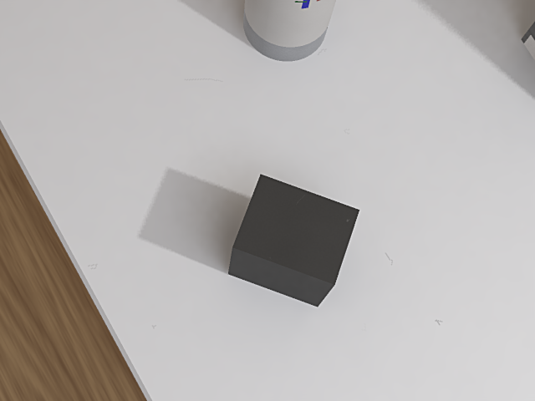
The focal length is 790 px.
Query: Compute the depth of the spot at (x=294, y=195) in camera coordinates. (in cm)
Result: 33.4
Query: What's the distance to the spot at (x=243, y=343) from the camera position? (in cm)
Result: 36.1
Query: what depth is the block located at (x=292, y=241) at
(in cm)
Result: 32.7
Query: How far do you reckon the spot at (x=310, y=197) is from the block located at (x=292, y=241)? (in cm)
Result: 2.1
Query: So is the spot at (x=310, y=197) further from the camera than 60 centimeters, would you say? (yes/no)
Result: No.
Query: What distance is the spot at (x=151, y=65) from the camera at? (in cm)
Result: 40.1
Query: Depth reading at the spot at (x=244, y=18)? (in cm)
Result: 40.4
Query: How much distance separates the camera from the spot at (x=428, y=233)? (in cm)
Result: 38.5
